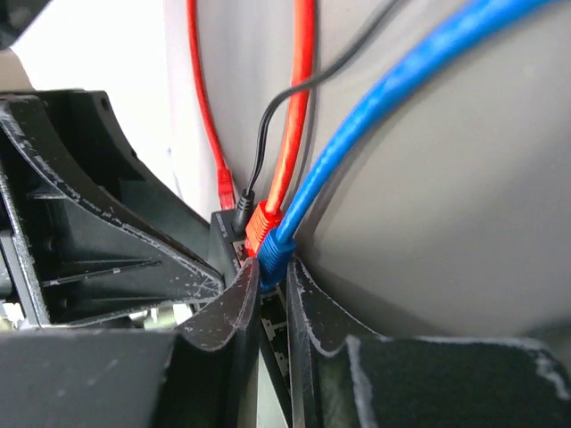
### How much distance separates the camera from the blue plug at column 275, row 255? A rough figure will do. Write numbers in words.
One hundred thirty-three millimetres.

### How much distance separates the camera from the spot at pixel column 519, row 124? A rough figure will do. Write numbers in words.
Fifty-eight millimetres.

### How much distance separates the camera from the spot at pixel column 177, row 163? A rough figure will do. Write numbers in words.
Four hundred forty millimetres.

